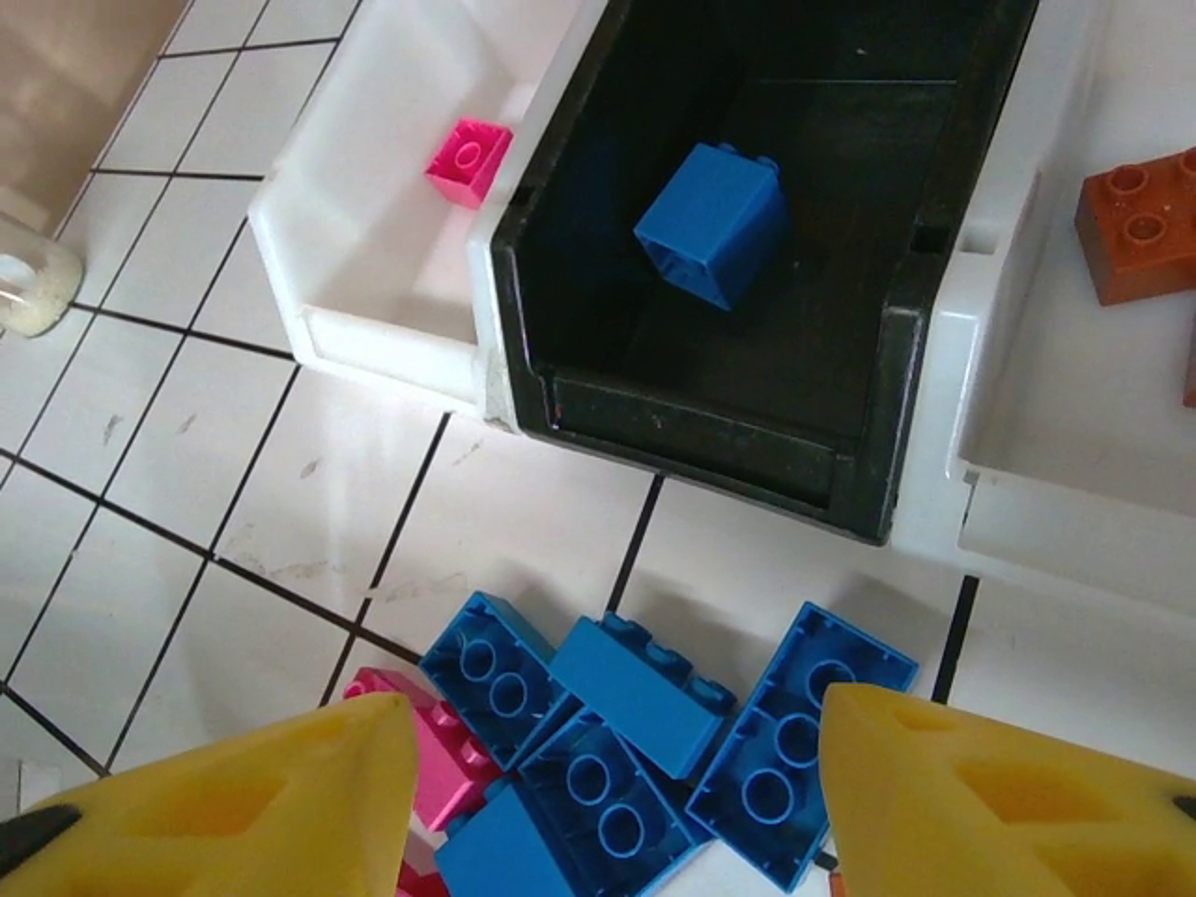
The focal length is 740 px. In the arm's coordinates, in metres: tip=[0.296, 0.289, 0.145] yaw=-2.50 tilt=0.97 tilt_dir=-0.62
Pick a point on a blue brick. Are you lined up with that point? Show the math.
Blue brick: pixel (757, 795)
Where the gripper would land if lowered straight down: (795, 762)
Offset right in the picture ~ -0.012 m
Offset up in the picture ~ -0.007 m
Picture right, in the arm's axes = (cos(yaw), sin(yaw)) = (cos(-2.50), sin(-2.50)) = (-0.801, -0.598)
Picture up, in the arm's axes = (-sin(yaw), cos(yaw)) = (0.598, -0.801)
Move = offset right * picture right + offset up * picture up = -0.012 * (-0.801, -0.598) + (-0.007) * (0.598, -0.801) = (0.005, 0.013) m
Target = tip + move = (0.296, 0.289) + (0.005, 0.013) = (0.301, 0.302) m
Distance to move = sqrt(0.005**2 + 0.013**2) = 0.014 m
Lined up (within 0.02 m)? 0.014 < 0.02, so yes
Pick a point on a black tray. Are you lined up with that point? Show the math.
Black tray: pixel (808, 440)
Where the gripper would land if lowered straight down: (795, 762)
Offset right in the picture ~ 0.017 m
Offset up in the picture ~ 0.075 m
Picture right, in the arm's axes = (cos(yaw), sin(yaw)) = (cos(-2.50), sin(-2.50)) = (-0.801, -0.598)
Picture up, in the arm's axes = (-sin(yaw), cos(yaw)) = (0.598, -0.801)
Move = offset right * picture right + offset up * picture up = 0.017 * (-0.801, -0.598) + 0.075 * (0.598, -0.801) = (0.031, -0.070) m
Target = tip + move = (0.296, 0.289) + (0.031, -0.070) = (0.327, 0.219) m
Distance to move = sqrt(0.031**2 + (-0.070)**2) = 0.077 m
Lined up (within 0.02 m)? 0.077 >= 0.02, so no
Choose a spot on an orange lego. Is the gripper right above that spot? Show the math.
Orange lego: pixel (1135, 215)
Where the gripper would land if lowered straight down: (795, 762)
Offset right in the picture ~ 0.105 m
Offset up in the picture ~ 0.126 m
Picture right, in the arm's axes = (cos(yaw), sin(yaw)) = (cos(-2.50), sin(-2.50)) = (-0.801, -0.598)
Picture up, in the arm's axes = (-sin(yaw), cos(yaw)) = (0.598, -0.801)
Move = offset right * picture right + offset up * picture up = 0.105 * (-0.801, -0.598) + 0.126 * (0.598, -0.801) = (-0.009, -0.164) m
Target = tip + move = (0.296, 0.289) + (-0.009, -0.164) = (0.287, 0.125) m
Distance to move = sqrt((-0.009)**2 + (-0.164)**2) = 0.164 m
Lined up (within 0.02 m)? 0.164 >= 0.02, so no
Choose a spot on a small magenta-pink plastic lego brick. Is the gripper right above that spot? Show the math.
Small magenta-pink plastic lego brick: pixel (462, 169)
Where the gripper would land if lowered straight down: (795, 762)
Offset right in the picture ~ -0.109 m
Offset up in the picture ~ 0.239 m
Picture right, in the arm's axes = (cos(yaw), sin(yaw)) = (cos(-2.50), sin(-2.50)) = (-0.801, -0.598)
Picture up, in the arm's axes = (-sin(yaw), cos(yaw)) = (0.598, -0.801)
Move = offset right * picture right + offset up * picture up = -0.109 * (-0.801, -0.598) + 0.239 * (0.598, -0.801) = (0.230, -0.126) m
Target = tip + move = (0.296, 0.289) + (0.230, -0.126) = (0.526, 0.163) m
Distance to move = sqrt(0.230**2 + (-0.126)**2) = 0.262 m
Lined up (within 0.02 m)? 0.262 >= 0.02, so no
